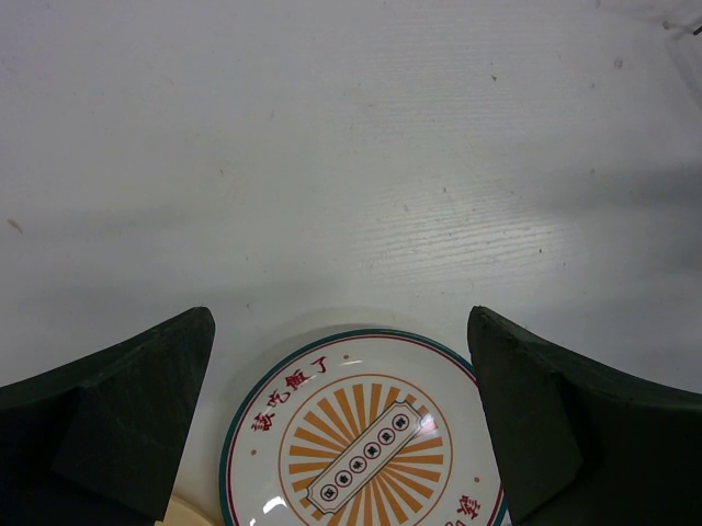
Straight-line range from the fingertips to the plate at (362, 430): 18 centimetres.
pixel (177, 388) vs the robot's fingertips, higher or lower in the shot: Lower.
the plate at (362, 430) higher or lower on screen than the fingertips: Lower.
